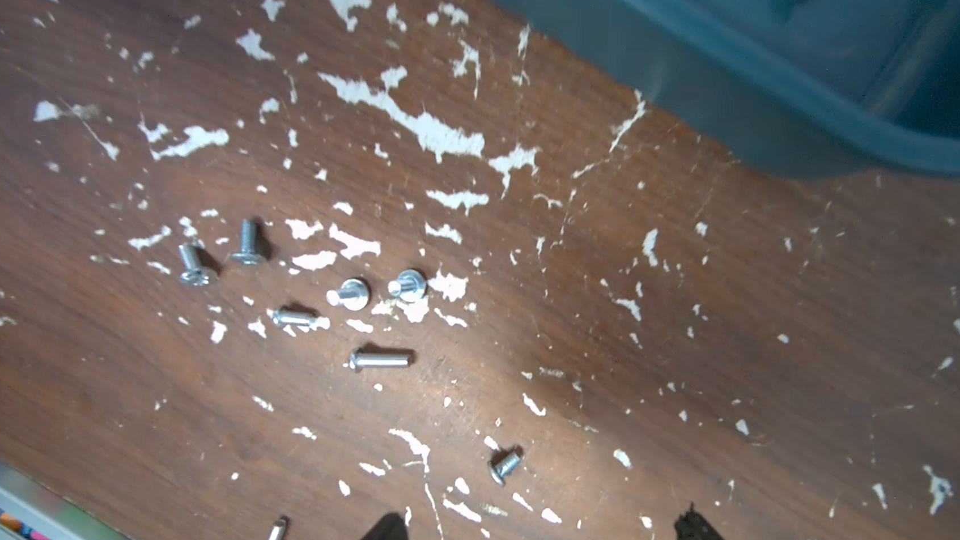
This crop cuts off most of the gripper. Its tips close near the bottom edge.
Input: In the image, to point at the dark teal storage box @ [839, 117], up or down for the end effector?
Output: Up.
Input: After a 0.8 centimetres push forward along its pointing axis, is the end effector still shy of the dark teal storage box?
Output: Yes.
Input: Should the jaws be shifted right to match up with the dark teal storage box?
Output: Yes.
